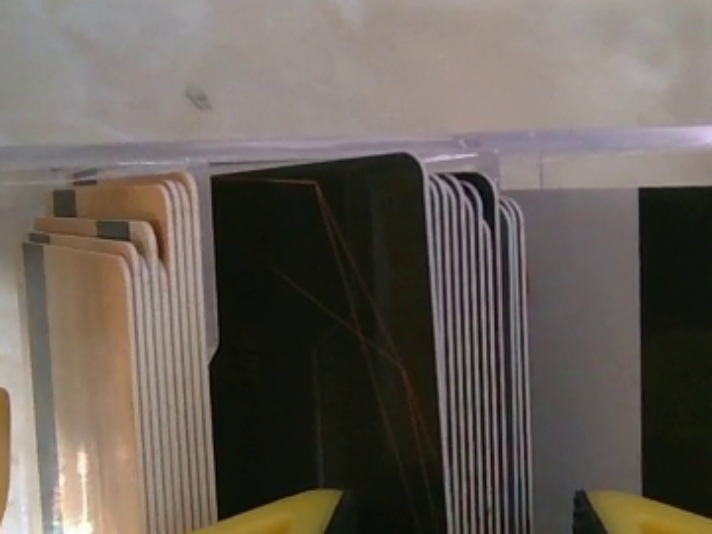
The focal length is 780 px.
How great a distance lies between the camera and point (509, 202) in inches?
3.29

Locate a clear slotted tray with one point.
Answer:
[317,149]

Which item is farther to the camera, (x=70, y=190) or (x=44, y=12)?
(x=44, y=12)

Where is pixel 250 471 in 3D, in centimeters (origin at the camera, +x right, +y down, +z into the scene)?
(-1.3, 2.5, 9.8)

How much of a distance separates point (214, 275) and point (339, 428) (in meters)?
0.02

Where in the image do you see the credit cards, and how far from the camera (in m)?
(313,327), 0.090 m

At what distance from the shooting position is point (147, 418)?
89 mm

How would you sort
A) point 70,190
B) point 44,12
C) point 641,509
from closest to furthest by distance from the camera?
point 641,509 → point 70,190 → point 44,12

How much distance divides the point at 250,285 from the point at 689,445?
55 millimetres

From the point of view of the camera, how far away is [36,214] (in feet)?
0.45

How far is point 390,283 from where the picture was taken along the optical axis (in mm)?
83

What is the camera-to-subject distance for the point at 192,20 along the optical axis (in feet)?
0.46

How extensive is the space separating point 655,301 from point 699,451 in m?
0.02

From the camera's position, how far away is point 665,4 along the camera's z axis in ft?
0.49

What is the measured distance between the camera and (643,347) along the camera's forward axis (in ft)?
0.29

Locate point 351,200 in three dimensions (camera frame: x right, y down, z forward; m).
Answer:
(0.000, -0.007, 0.085)

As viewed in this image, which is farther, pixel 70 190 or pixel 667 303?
pixel 70 190

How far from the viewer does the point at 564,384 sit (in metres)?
0.10

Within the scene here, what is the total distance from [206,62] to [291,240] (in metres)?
0.06
